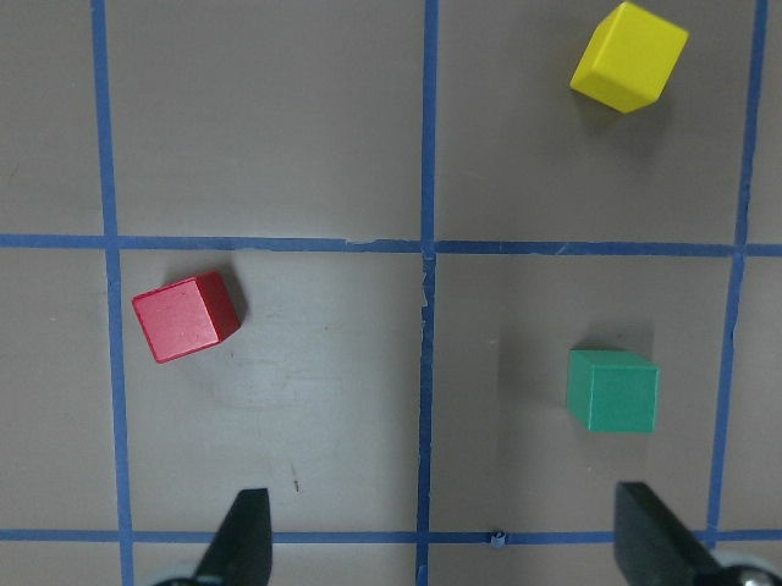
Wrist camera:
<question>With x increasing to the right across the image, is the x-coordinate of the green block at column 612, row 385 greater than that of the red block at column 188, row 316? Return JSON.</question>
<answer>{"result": "yes"}</answer>
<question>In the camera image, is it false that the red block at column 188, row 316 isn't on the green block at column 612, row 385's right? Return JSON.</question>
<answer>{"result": "no"}</answer>
